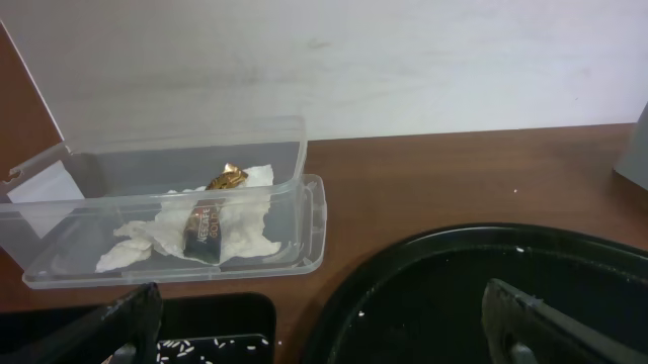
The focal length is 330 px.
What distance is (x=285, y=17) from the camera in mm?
529

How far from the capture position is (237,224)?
31.6 cm

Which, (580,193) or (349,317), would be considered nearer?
(349,317)

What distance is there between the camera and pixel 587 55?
54.4cm

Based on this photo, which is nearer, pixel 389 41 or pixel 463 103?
pixel 389 41

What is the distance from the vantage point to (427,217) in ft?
1.318

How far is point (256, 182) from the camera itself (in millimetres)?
453

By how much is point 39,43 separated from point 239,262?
56.1 centimetres

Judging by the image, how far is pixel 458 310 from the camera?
0.926 ft

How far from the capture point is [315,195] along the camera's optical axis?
0.452 meters

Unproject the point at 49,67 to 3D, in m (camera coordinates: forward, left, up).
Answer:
(0.580, 0.493, 0.207)

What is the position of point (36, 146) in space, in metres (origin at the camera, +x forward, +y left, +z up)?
(0.599, 0.532, 0.068)

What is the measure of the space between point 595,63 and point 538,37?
116 millimetres

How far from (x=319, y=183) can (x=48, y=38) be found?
533 millimetres

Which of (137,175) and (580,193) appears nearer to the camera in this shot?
(580,193)

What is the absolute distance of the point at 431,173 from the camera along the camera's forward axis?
494 millimetres

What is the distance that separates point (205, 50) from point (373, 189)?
37.1cm
